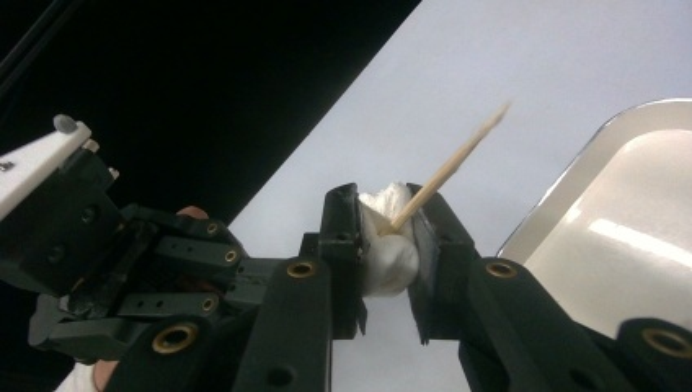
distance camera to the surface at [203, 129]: 78.5 centimetres.
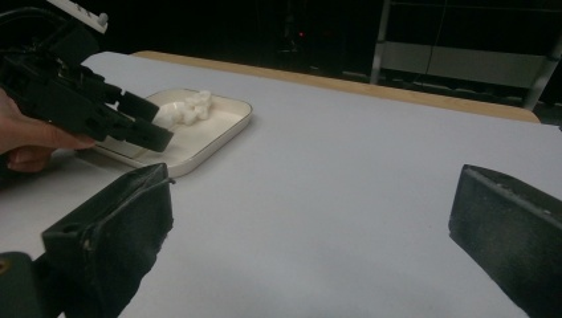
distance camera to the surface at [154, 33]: 119.9 centimetres.
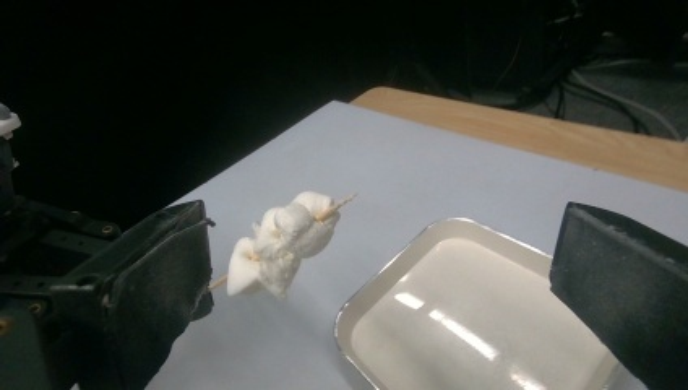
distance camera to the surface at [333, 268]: 32.1 centimetres.
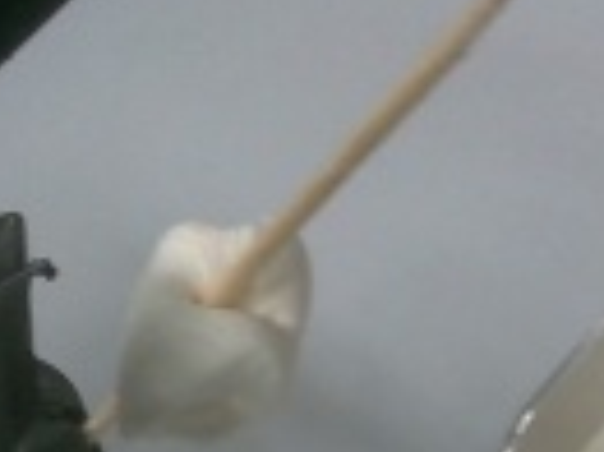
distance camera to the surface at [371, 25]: 36.1 centimetres.
